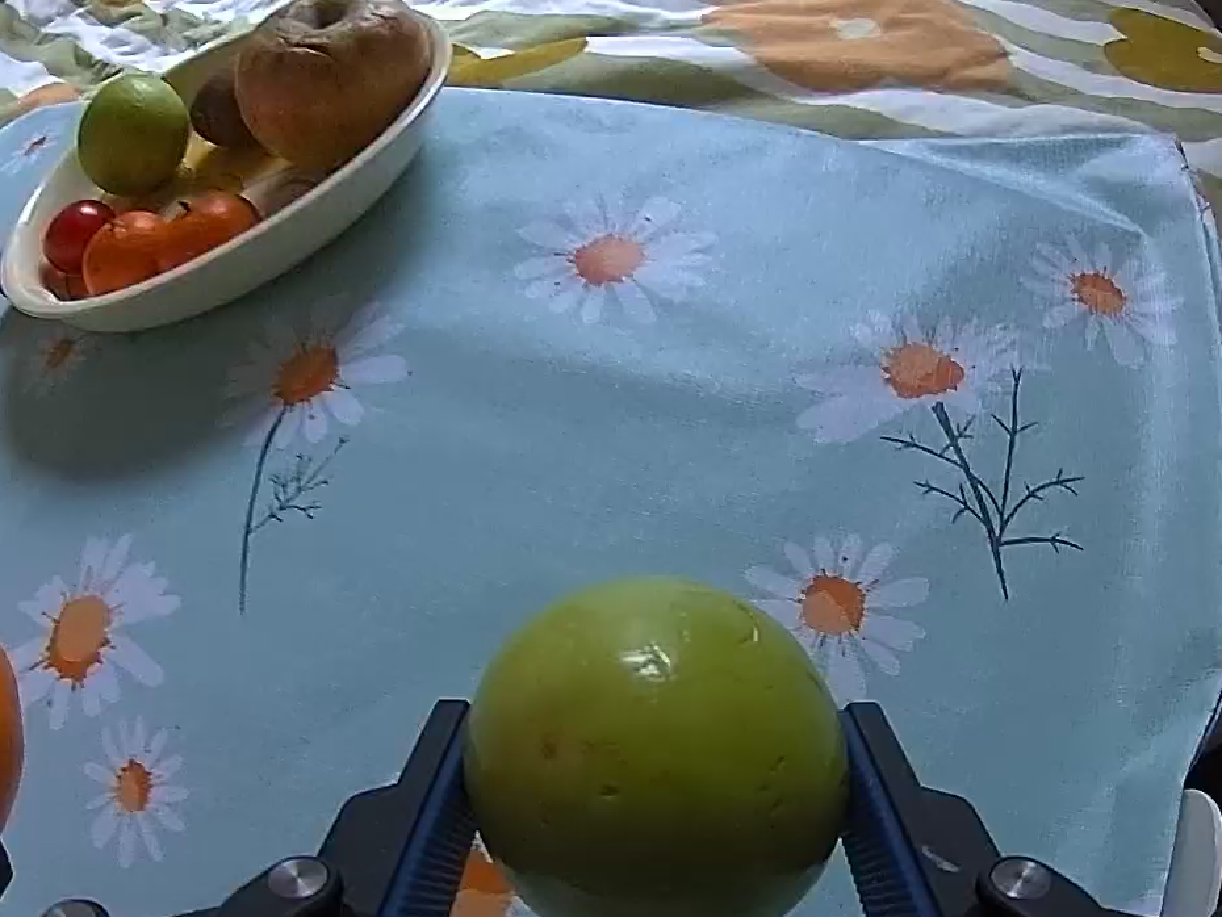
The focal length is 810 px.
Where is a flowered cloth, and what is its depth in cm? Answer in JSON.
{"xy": [915, 401], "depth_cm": 20.1}
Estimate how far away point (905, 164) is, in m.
0.25
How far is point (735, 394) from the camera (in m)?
0.21
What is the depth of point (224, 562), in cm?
19.3
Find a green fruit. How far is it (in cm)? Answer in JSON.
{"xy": [652, 738], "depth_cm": 8.7}
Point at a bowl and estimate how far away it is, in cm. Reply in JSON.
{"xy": [288, 235], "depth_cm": 21.8}
